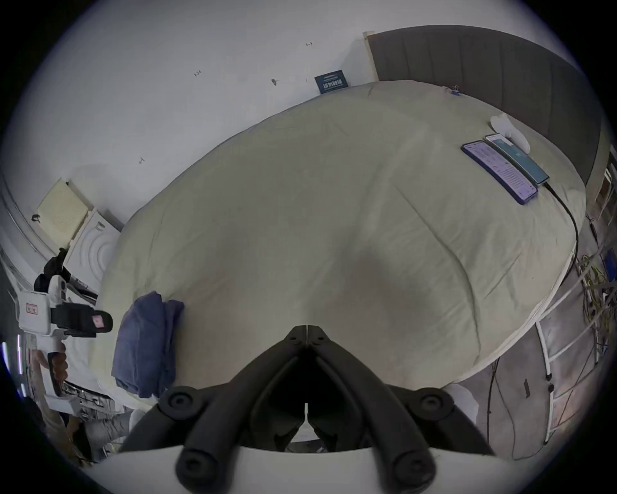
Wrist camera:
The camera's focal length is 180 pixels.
**Question:** How far into the scene is pixel (218,382), counting from the camera? In cm, please. Roughly is fine.
**Answer:** 17 centimetres or so.

**Question:** Answer this for the image: pixel (374,227) closer to the camera than pixel (394,105)? Yes or no?
**Answer:** Yes.

**Question:** Tell me the distance from the viewpoint to pixel (253,180). In cm, please. Roughly is fine.
**Answer:** The depth is 38 centimetres.

**Question:** How far off is pixel (251,177) from whoever took this picture? In cm, please. Roughly is fine.
**Answer:** About 40 centimetres.

**Question:** Where along the depth axis is pixel (274,91), counting from the camera? In cm, please. Roughly is fine.
**Answer:** Looks like 76 centimetres.

